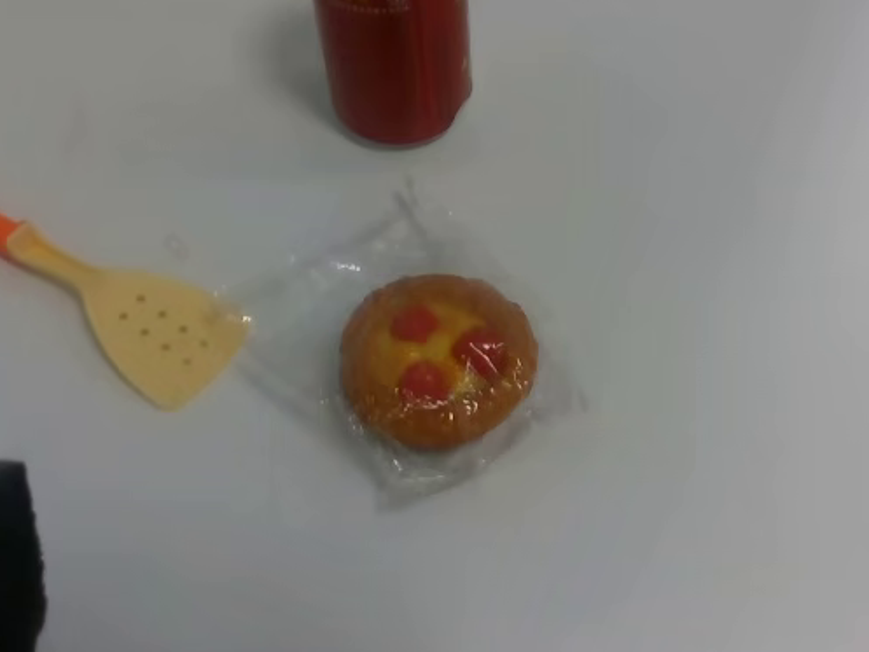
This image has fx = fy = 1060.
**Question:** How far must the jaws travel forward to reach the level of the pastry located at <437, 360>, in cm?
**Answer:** 24.5

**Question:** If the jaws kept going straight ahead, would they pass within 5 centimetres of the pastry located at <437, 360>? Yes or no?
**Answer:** no

